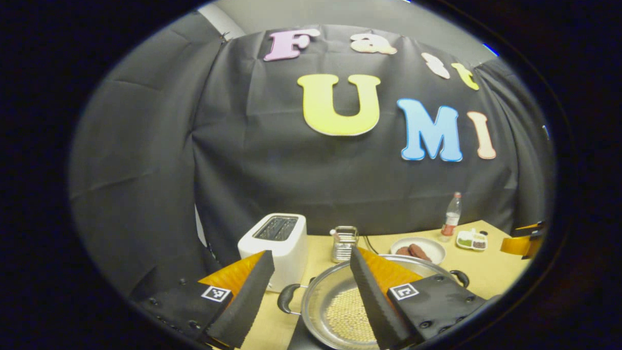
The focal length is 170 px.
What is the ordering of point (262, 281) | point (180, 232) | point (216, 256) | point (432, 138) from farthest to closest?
point (216, 256) → point (432, 138) → point (180, 232) → point (262, 281)

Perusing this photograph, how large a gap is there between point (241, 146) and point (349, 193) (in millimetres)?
502

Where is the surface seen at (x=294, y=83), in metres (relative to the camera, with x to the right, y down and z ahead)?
(-0.069, -0.459, 0.608)

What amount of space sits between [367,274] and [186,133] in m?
0.84

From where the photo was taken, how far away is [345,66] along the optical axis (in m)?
0.60

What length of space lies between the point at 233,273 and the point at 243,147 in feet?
2.05

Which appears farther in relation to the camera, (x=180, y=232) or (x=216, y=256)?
(x=216, y=256)

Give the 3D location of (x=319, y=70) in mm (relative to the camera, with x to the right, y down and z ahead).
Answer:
(42, -547, 604)

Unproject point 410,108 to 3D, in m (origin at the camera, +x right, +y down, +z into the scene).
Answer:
(0.456, -0.353, 0.588)

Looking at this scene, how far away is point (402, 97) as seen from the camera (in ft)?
1.92

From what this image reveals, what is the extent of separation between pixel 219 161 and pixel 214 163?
0.096 ft

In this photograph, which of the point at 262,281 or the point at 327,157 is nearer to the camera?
the point at 262,281

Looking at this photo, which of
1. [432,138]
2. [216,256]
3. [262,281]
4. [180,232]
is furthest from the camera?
[216,256]

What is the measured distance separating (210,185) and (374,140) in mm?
753

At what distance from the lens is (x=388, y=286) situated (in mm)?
67

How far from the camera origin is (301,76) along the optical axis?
60.9 centimetres

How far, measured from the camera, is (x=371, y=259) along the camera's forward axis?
4.34 inches

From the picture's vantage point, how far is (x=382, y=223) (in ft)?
2.14

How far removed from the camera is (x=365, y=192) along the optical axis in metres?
0.65

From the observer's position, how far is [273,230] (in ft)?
1.26

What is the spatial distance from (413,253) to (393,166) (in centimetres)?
40.2

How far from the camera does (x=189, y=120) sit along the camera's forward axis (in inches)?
22.83
